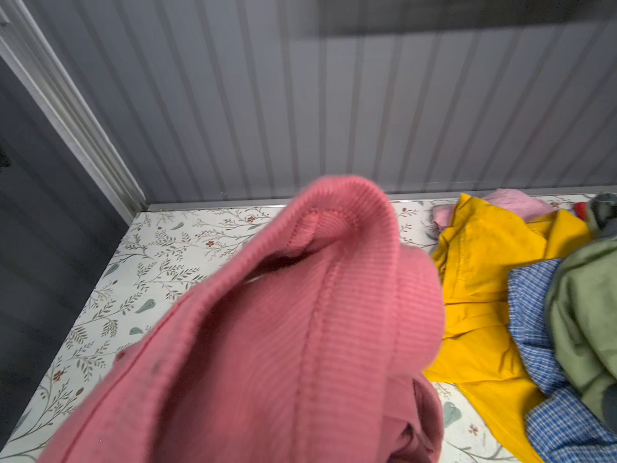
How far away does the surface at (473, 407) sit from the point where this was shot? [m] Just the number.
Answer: 0.320
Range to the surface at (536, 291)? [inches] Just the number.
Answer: 12.8
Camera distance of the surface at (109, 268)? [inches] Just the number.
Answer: 18.5
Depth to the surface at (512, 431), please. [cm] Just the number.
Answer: 30.1
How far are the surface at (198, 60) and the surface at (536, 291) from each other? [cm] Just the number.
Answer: 56.1
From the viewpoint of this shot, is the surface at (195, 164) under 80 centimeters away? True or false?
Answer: true
